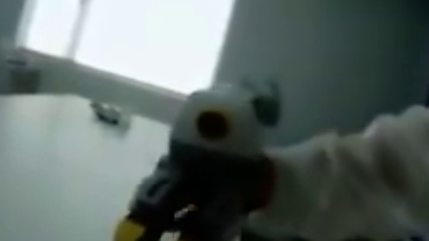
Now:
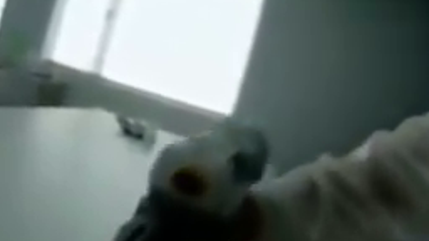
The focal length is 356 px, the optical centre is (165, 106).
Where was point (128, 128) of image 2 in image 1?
[102, 113]
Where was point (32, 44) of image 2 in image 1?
[6, 31]
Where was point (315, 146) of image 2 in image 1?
[293, 129]
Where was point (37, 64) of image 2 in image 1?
[11, 51]
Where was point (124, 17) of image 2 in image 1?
[99, 2]
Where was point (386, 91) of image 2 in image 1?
[363, 74]
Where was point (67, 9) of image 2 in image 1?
out of view
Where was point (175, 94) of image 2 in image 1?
[150, 78]
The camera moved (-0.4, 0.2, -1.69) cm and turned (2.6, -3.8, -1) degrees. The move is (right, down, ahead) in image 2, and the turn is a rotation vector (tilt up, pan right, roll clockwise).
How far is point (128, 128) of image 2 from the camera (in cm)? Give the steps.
Same point in image 1: (102, 113)
Lens distortion: small
Corrected for the turn = (102, 113) rotated by (-2.6, 3.8, 1) degrees = (126, 128)
Shift in x = 126 − 128 = -2 px, too small to triangulate
Depth ≈ 177.8 cm
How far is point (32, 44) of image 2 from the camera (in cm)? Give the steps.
Same point in image 1: (6, 31)
Lens distortion: too large to triangulate
Depth ≈ 294.0 cm
